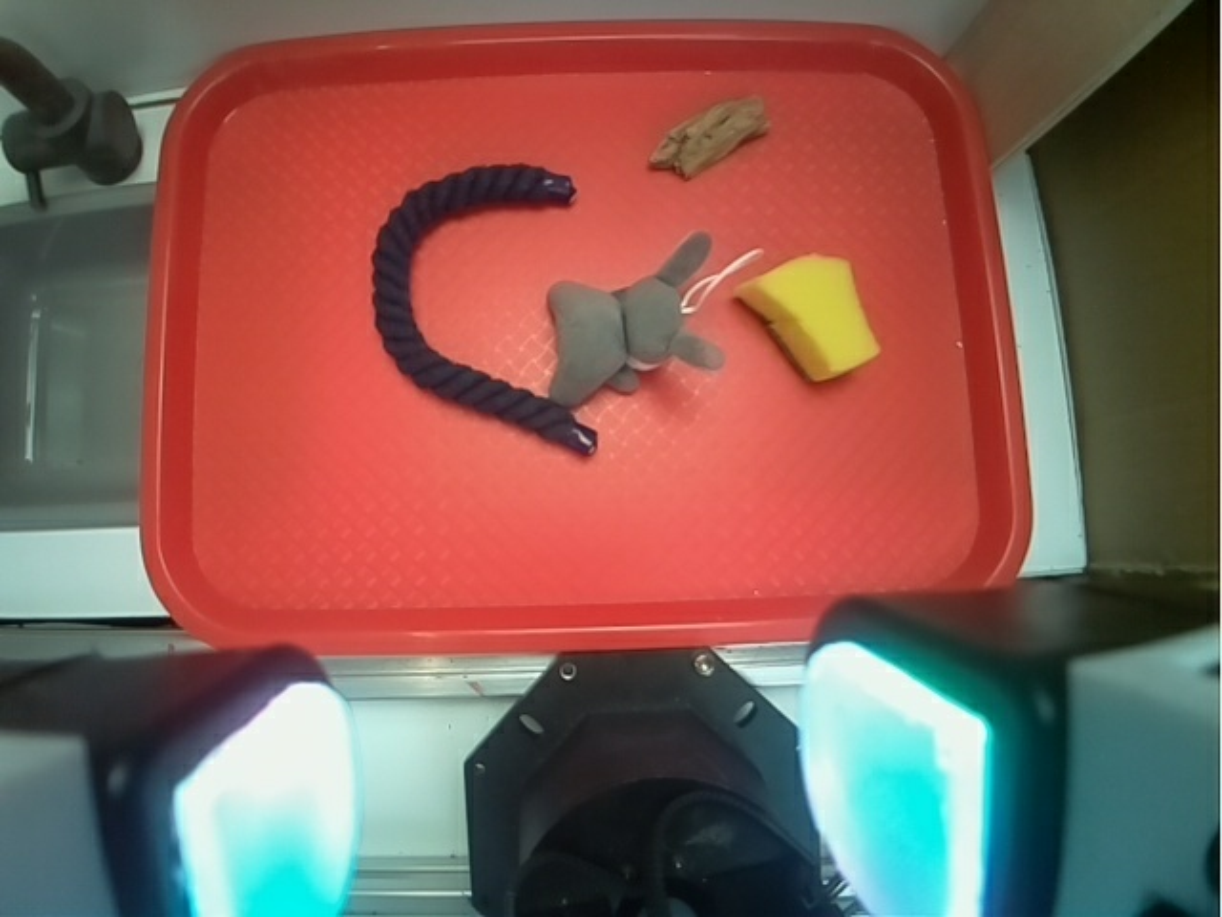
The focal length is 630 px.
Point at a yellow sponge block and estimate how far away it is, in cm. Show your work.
Location: (814, 316)
Edge pixels: (785, 264), (840, 376)
Size in pixels = √((840 - 785)² + (376 - 264)²) = 125 px
Physical size ≈ 5.5 cm
Depth = focal length · physical size / size in pixels = 630 · 5.5 / 125 = 27.7 cm
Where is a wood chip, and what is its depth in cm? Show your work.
Location: (709, 136)
Edge pixels: (655, 169), (762, 104)
Size in pixels = √((762 - 655)² + (169 - 104)²) = 125 px
Physical size ≈ 6.3 cm
Depth = focal length · physical size / size in pixels = 630 · 6.3 / 125 = 31.8 cm
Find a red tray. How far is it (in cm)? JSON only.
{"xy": [573, 554], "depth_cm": 29.3}
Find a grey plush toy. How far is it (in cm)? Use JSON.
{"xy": [621, 335], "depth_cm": 27.2}
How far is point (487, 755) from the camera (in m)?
0.268
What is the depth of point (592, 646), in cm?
28.0
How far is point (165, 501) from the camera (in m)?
0.284
